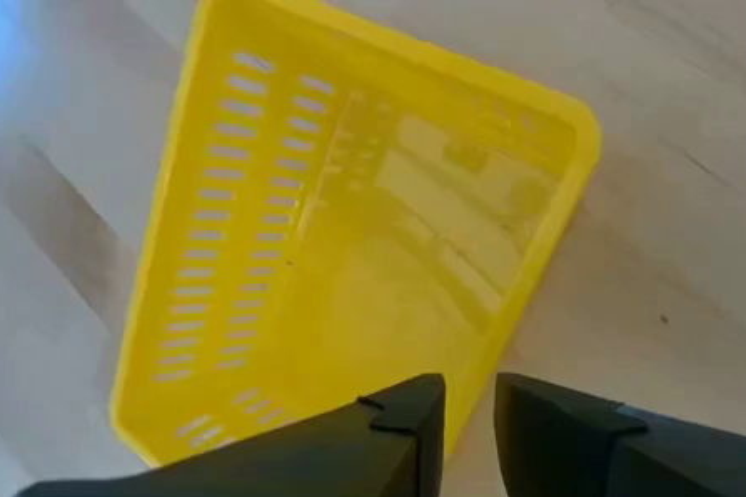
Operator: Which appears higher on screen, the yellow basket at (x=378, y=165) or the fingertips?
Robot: the yellow basket at (x=378, y=165)
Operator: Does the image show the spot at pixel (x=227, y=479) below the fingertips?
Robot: yes
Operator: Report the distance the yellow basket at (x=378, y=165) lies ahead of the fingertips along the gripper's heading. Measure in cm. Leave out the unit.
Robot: 10.2
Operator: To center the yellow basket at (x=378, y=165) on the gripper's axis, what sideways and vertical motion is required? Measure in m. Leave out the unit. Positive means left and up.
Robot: [0.026, 0.036]
